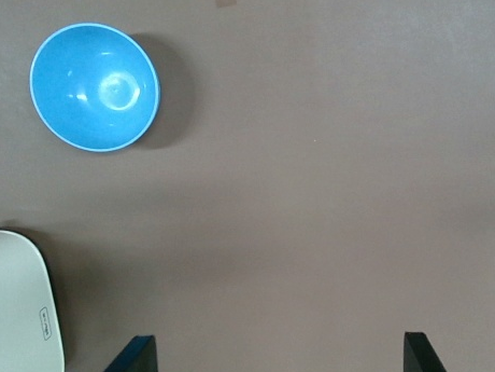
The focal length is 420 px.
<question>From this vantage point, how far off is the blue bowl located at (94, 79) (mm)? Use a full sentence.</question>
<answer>The camera sees the blue bowl located at (94, 79) at a depth of 478 millimetres.</answer>
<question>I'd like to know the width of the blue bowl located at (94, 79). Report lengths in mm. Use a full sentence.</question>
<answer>Side to side, the width of the blue bowl located at (94, 79) is about 133 millimetres.</answer>
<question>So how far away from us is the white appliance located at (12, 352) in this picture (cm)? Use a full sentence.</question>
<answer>The distance between the lens and the white appliance located at (12, 352) is 44.7 centimetres.</answer>
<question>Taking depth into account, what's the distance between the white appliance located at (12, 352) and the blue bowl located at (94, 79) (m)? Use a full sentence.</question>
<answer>The distance separating the white appliance located at (12, 352) and the blue bowl located at (94, 79) is roughly 0.312 metres.</answer>
